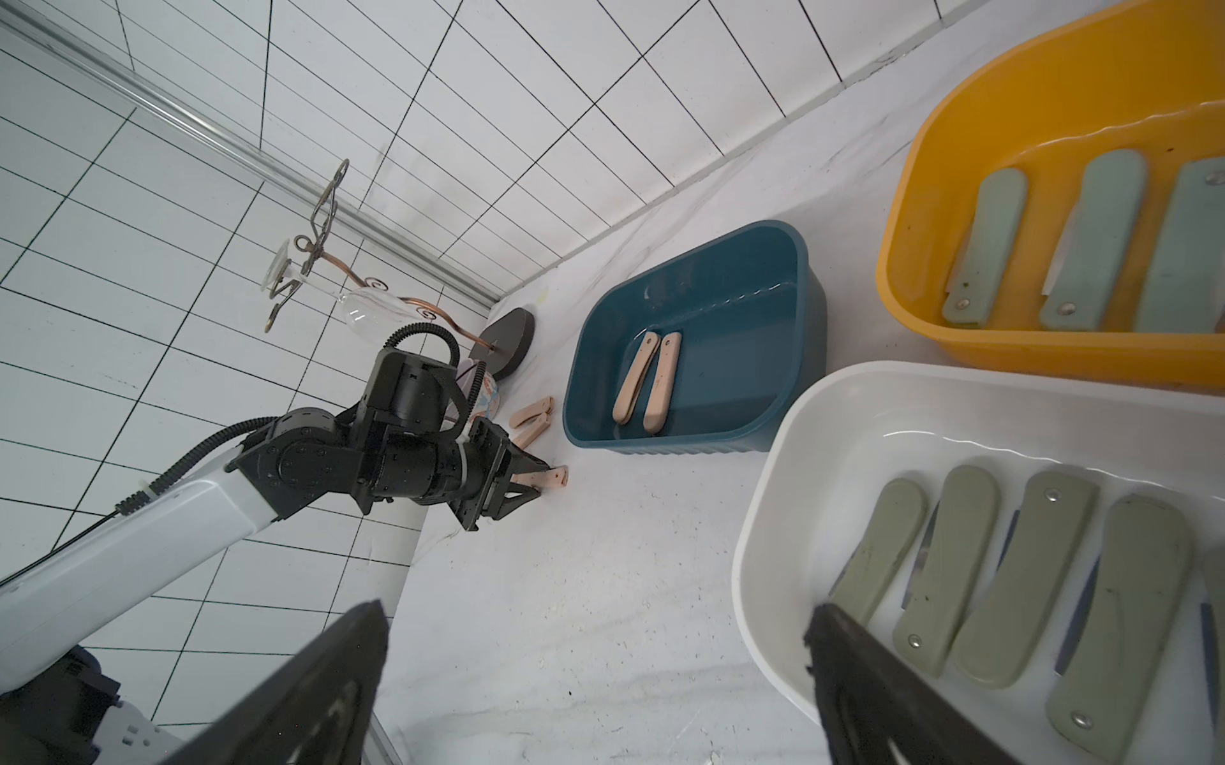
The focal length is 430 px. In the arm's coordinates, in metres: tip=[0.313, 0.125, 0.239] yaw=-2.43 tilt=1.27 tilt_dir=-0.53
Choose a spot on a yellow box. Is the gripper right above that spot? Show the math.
Yellow box: at (1056, 109)
Going straight down, the gripper lands at: (915, 692)
Offset right in the image ≈ 0.181 m
Offset up in the image ≈ 0.242 m
Image right, in the arm's axes = (cos(yaw), sin(yaw)) = (cos(-2.43), sin(-2.43)) = (-0.757, -0.653)
Image up, in the arm's axes = (-sin(yaw), cos(yaw)) = (0.653, -0.757)
Move = offset right · image right + offset up · image up = 0.181 · (-0.757, -0.653) + 0.242 · (0.653, -0.757) = (0.021, -0.301) m
Goal = tip + move = (0.313, 0.125) + (0.021, -0.301) = (0.334, -0.176) m
Length of the move = √(0.021² + (-0.301)²) = 0.302 m
Lined up (within 0.02 m)? 0.302 ≥ 0.02, so no
